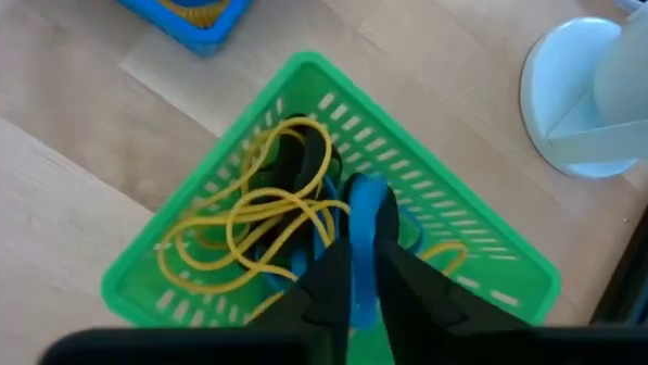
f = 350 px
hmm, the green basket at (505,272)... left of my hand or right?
Right.
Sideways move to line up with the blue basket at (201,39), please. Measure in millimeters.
Left 56 mm.
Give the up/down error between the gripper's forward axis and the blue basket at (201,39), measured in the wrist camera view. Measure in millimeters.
Up 63 mm.
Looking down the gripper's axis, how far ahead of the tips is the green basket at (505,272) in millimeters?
53 mm.
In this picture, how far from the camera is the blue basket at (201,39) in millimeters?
120 mm.
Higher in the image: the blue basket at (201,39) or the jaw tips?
The blue basket at (201,39).
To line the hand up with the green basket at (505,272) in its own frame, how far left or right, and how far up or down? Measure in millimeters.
Right 74 mm; down 41 mm.
